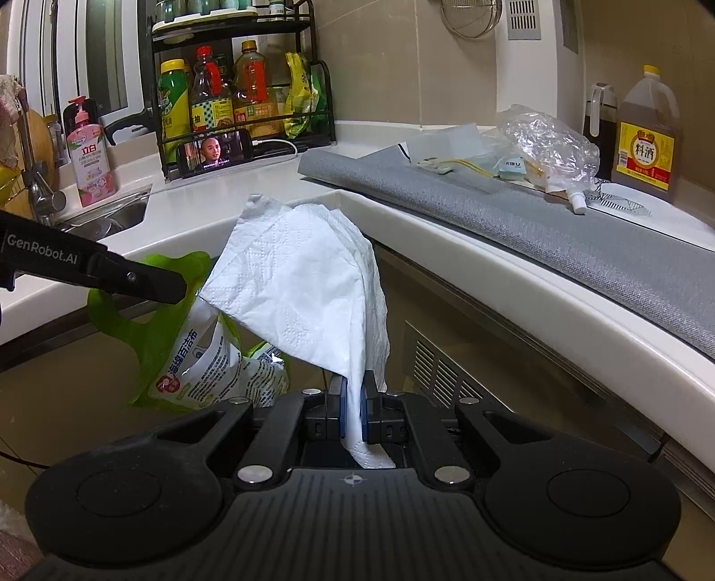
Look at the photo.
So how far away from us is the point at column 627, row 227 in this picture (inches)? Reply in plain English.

In this image, the depth of the point at column 627, row 227 is roughly 9.8 inches.

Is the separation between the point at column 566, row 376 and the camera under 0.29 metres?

Yes.

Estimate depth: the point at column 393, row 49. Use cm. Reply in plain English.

In camera coordinates, the point at column 393, row 49 has a depth of 49.7 centimetres.

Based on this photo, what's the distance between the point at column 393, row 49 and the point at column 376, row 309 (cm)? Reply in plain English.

Between the point at column 393, row 49 and the point at column 376, row 309, the distance is 58.1 centimetres.

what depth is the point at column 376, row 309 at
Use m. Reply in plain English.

The camera is separated from the point at column 376, row 309 by 0.158 metres.

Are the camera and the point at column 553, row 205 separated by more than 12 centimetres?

Yes.

